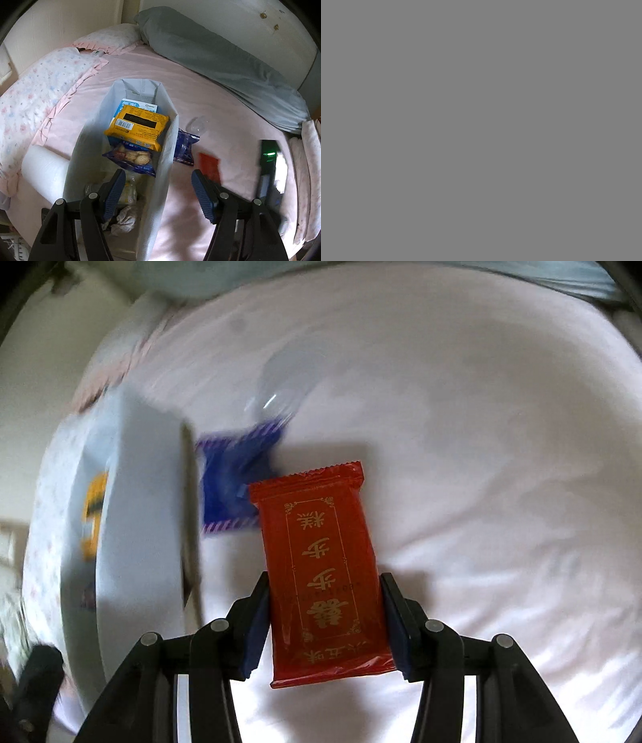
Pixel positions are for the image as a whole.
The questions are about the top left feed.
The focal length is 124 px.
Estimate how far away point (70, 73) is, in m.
0.31
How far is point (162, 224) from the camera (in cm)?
19.1
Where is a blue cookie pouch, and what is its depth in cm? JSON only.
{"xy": [132, 159], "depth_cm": 19.3}
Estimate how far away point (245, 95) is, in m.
0.43
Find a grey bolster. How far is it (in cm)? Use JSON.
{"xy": [220, 58], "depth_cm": 42.6}
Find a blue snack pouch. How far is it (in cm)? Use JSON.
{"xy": [184, 148], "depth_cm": 26.3}
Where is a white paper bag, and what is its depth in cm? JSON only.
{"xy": [168, 152], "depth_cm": 17.1}
